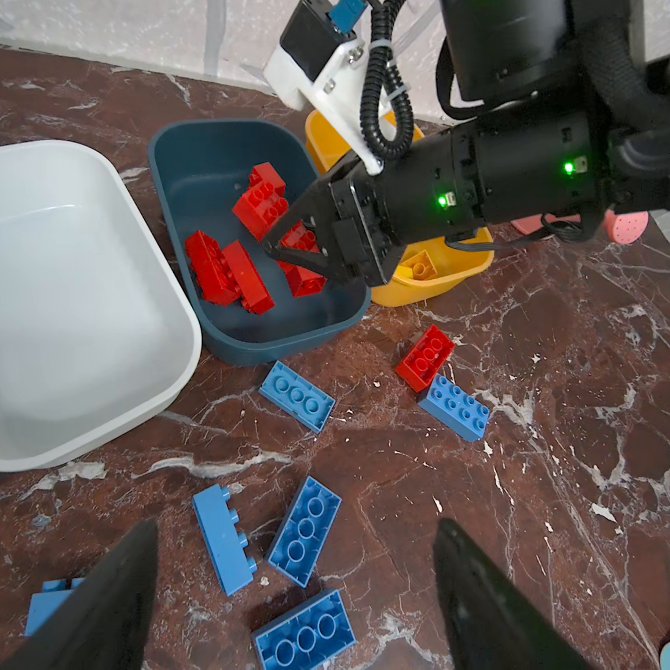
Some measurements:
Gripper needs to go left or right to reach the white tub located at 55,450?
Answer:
left
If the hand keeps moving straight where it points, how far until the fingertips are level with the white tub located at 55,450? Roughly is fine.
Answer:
0.12 m
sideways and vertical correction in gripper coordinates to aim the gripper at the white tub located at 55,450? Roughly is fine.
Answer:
left by 0.14 m, down by 0.08 m
